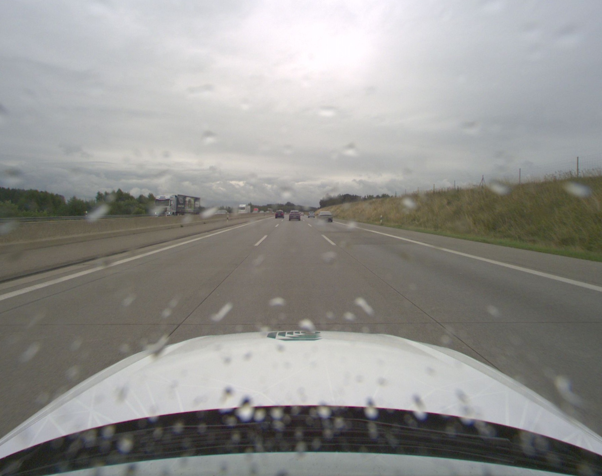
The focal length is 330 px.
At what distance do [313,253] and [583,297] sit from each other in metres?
7.28

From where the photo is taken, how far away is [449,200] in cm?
3062

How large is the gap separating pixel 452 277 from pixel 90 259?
35.0 feet

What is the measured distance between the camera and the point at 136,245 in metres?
14.1

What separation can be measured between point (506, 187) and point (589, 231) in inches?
431

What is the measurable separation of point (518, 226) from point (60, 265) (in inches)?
853

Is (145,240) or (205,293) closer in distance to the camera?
(205,293)

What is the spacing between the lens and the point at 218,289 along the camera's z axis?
6.44 m

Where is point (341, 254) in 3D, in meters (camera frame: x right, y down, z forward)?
(1.36, 0.52, 11.42)

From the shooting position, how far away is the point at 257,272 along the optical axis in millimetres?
8055

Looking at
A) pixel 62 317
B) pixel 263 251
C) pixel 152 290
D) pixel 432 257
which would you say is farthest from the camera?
pixel 263 251

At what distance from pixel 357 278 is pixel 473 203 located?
23.5 m

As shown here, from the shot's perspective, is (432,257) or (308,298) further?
(432,257)

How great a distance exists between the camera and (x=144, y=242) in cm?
1536

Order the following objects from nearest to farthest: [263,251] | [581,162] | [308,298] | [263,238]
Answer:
[308,298] < [263,251] < [263,238] < [581,162]

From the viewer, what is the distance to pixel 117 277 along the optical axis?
24.6 feet

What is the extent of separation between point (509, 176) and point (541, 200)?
4988mm

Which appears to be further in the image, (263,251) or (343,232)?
(343,232)

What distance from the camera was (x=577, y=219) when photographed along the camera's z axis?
15.9m

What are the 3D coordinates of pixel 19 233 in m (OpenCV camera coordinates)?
(-9.12, -0.16, 10.23)

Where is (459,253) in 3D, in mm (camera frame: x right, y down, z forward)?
(5407, 480, 11472)

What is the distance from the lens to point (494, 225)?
69.6 ft

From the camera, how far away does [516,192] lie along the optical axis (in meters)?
23.3
